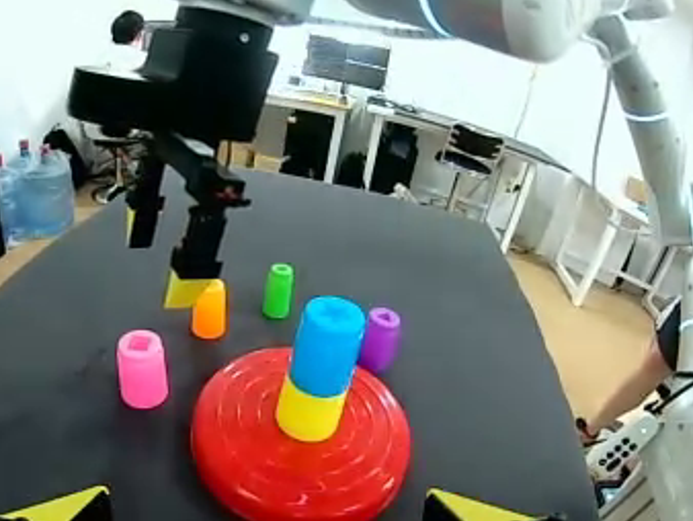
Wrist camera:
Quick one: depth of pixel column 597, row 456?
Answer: 49.3 centimetres
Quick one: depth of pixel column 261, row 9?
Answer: 21.0 centimetres
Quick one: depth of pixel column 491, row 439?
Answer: 36.4 centimetres
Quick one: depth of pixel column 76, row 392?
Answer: 29.5 centimetres
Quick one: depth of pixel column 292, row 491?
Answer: 24.9 centimetres
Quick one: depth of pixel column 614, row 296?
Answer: 289.0 centimetres
